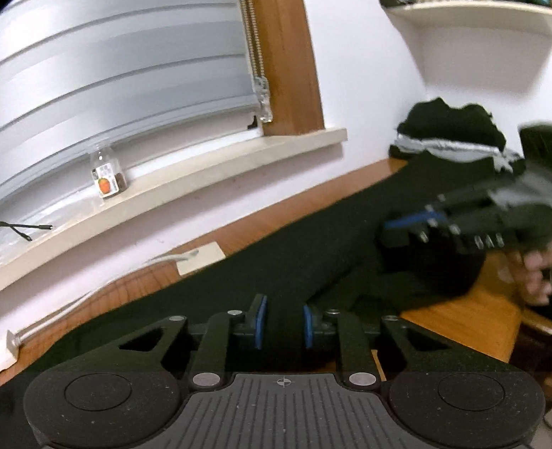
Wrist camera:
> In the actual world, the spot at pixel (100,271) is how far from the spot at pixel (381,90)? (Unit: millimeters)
750 mm
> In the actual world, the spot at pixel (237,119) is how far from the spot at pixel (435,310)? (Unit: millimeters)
475 mm
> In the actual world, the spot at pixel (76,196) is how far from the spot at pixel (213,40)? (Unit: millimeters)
364 mm
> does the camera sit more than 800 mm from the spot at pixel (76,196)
no
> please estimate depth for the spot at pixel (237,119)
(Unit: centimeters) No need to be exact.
51 cm
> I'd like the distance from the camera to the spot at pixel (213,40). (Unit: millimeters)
404 mm
